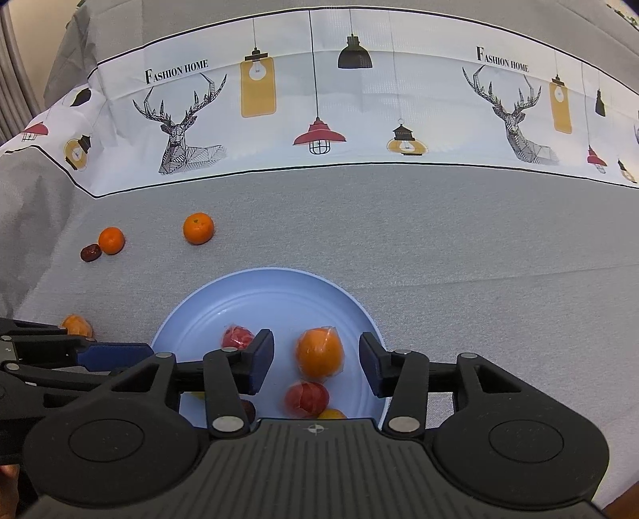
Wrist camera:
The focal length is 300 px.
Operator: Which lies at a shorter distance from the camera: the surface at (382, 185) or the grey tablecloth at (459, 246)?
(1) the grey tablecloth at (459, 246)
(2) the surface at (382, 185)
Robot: 1
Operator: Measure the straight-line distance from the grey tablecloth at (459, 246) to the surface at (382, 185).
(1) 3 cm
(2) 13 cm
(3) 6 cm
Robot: 2
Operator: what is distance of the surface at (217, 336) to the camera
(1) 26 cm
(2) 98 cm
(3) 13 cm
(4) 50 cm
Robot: 1
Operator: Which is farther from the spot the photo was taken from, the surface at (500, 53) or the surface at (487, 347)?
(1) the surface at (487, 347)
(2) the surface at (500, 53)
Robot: 2
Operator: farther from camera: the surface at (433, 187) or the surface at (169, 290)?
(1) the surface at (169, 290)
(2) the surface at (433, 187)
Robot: 2
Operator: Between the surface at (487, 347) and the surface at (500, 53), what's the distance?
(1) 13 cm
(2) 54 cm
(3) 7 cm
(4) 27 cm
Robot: 2
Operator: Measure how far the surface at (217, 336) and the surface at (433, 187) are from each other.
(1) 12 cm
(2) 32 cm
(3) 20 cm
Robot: 2
